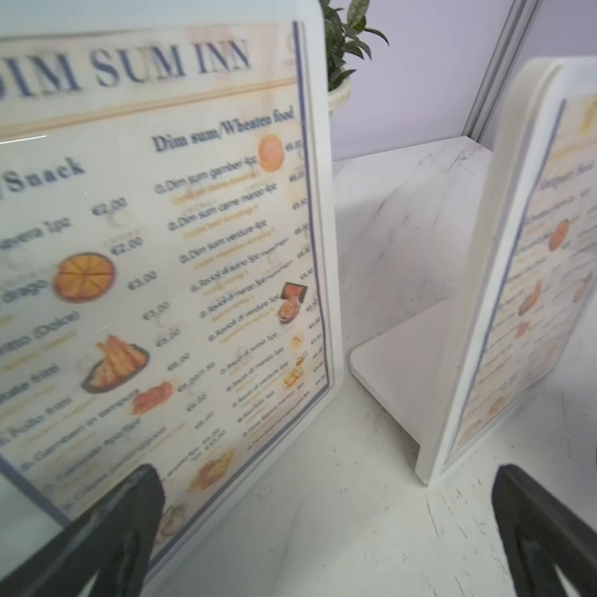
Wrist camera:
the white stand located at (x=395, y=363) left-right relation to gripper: right
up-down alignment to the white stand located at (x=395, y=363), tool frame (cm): down by 8.7
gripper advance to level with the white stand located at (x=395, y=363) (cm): 16.3
